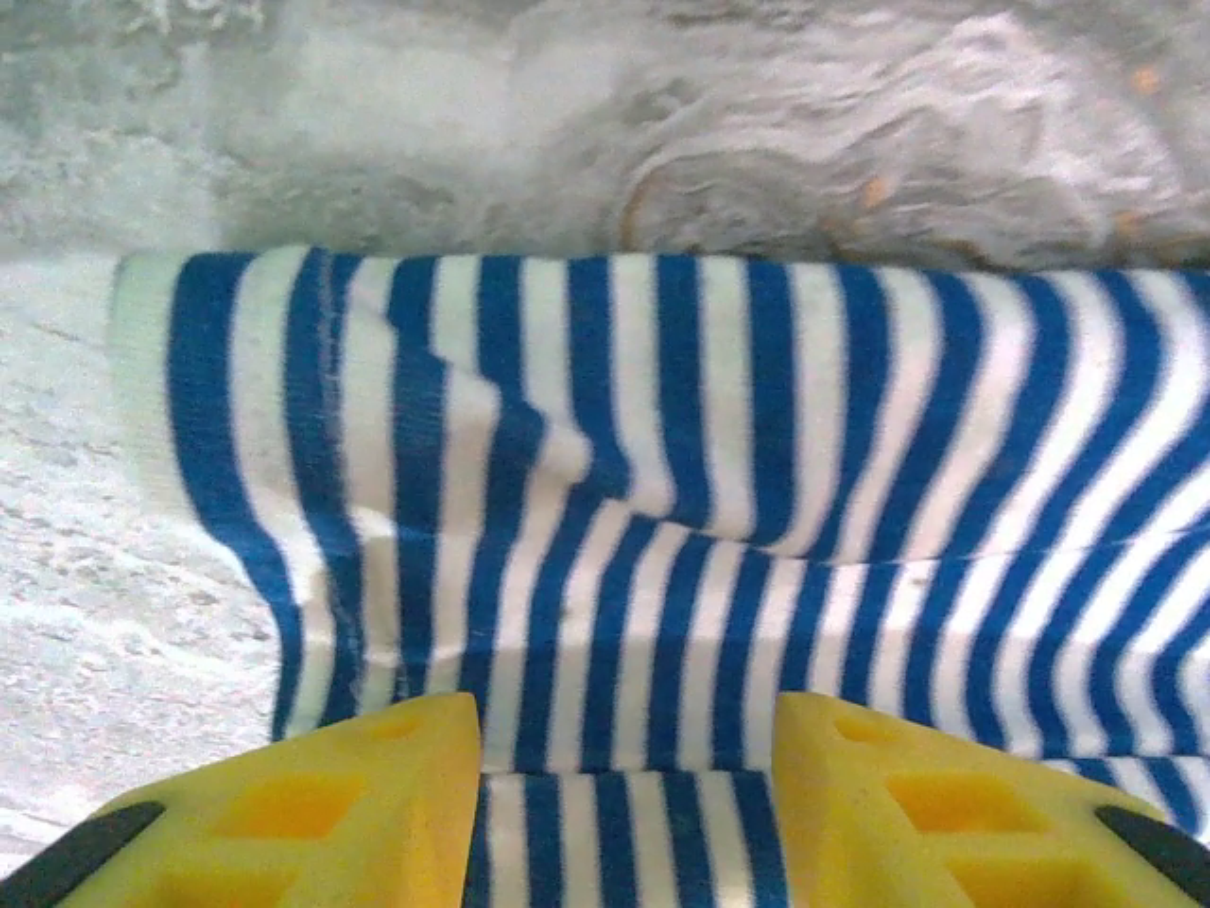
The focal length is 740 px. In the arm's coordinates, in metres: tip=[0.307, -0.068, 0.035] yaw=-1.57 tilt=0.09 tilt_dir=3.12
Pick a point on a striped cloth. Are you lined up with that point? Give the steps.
Striped cloth: at (624, 500)
Where the gripper would land: (624, 658)
Offset right in the image ~ 0.000 m
Offset up in the image ~ 0.027 m
Image right, in the arm's axes = (cos(yaw), sin(yaw)) = (cos(-1.57), sin(-1.57)) = (0.001, -1.000)
Image up, in the arm's axes = (-sin(yaw), cos(yaw)) = (1.000, 0.001)
Move = offset right * image right + offset up * image up = 0.000 * (0.001, -1.000) + 0.027 * (1.000, 0.001) = (0.027, 0.000) m
Goal = tip + move = (0.307, -0.068) + (0.027, 0.000) = (0.334, -0.068) m
Distance to move = sqrt(0.027**2 + 0.000**2) = 0.027 m
Lined up (within 0.02 m)? 0.027 >= 0.02, so no
